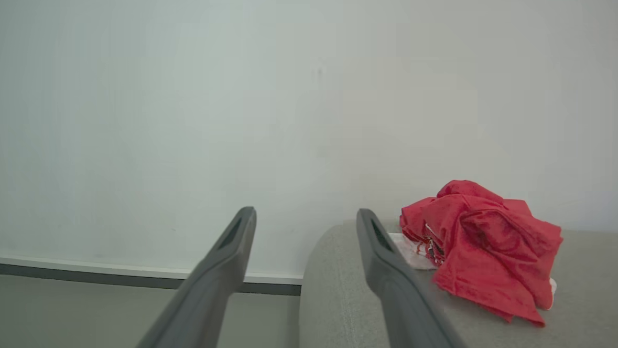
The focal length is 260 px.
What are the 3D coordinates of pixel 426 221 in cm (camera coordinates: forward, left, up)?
(33.5, -15.5, -6.3)

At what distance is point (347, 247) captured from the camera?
0.414 meters

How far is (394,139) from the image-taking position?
0.586m

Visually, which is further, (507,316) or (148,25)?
(148,25)

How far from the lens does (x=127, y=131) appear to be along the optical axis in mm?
556

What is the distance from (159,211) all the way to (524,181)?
0.922 meters

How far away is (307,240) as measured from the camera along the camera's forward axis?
2.189 ft

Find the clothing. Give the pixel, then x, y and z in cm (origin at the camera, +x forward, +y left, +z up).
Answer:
[488, 246], at (29.9, -21.7, -8.8)

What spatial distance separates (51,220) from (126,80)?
0.433m

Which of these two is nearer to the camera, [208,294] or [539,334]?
[208,294]

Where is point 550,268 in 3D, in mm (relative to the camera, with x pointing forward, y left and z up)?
(271, -275, -106)

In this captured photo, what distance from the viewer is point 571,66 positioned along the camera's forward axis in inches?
21.55

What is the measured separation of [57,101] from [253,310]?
0.661 metres

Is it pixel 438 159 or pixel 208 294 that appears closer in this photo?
pixel 208 294

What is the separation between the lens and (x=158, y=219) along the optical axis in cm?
62.9

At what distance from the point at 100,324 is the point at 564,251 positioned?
0.977 metres

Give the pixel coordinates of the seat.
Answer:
(593, 304)

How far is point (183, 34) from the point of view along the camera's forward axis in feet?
1.656

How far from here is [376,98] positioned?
21.89 inches
